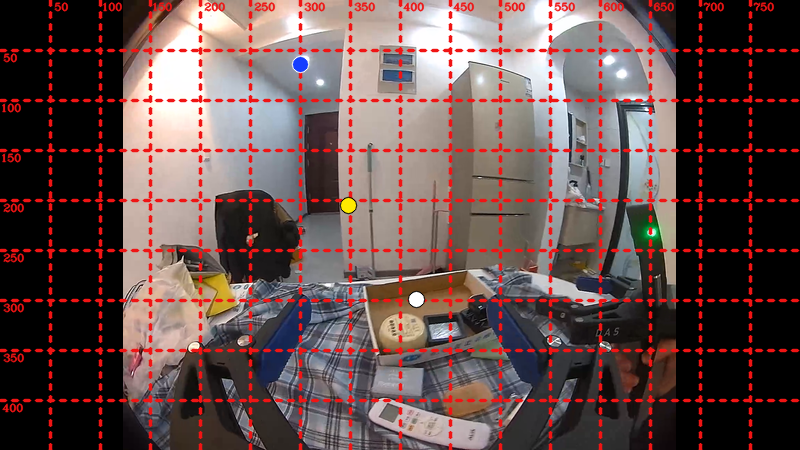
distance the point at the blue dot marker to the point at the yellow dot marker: 2179 mm
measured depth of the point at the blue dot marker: 1897 mm
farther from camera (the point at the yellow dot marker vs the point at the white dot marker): the point at the yellow dot marker
